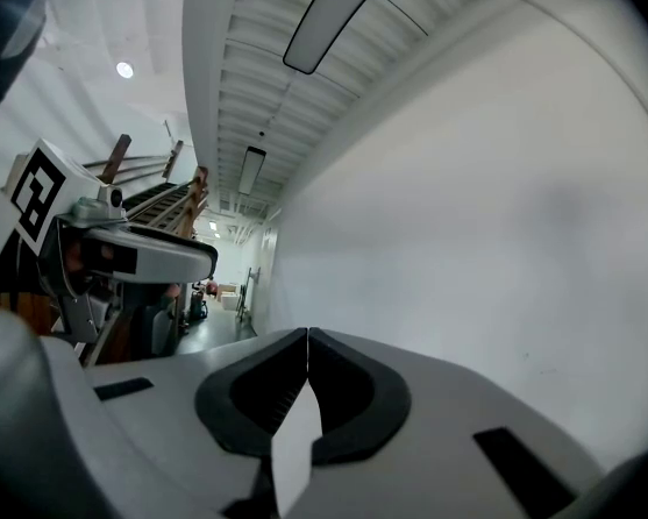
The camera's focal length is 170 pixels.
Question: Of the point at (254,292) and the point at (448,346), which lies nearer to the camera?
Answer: The point at (448,346)

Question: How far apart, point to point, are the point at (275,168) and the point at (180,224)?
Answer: About 155 centimetres

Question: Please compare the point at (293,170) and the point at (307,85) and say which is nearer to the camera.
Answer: The point at (307,85)

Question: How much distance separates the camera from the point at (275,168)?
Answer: About 238 centimetres

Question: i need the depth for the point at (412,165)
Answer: About 68 centimetres

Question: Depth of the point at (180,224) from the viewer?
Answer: About 182 centimetres

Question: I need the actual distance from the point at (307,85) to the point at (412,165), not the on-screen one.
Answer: About 115 centimetres

